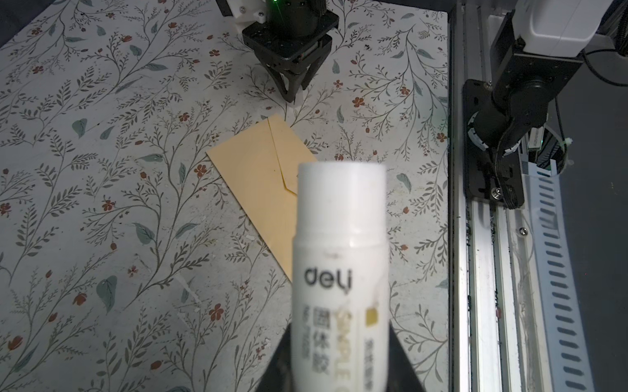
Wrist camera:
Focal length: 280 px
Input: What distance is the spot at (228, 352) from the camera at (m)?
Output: 0.282m
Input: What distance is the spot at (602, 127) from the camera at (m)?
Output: 0.374m
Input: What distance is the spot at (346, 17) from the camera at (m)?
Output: 0.492m
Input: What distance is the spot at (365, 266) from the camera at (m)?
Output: 0.061m
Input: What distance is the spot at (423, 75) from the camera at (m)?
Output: 0.429m
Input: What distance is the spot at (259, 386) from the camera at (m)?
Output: 0.066m
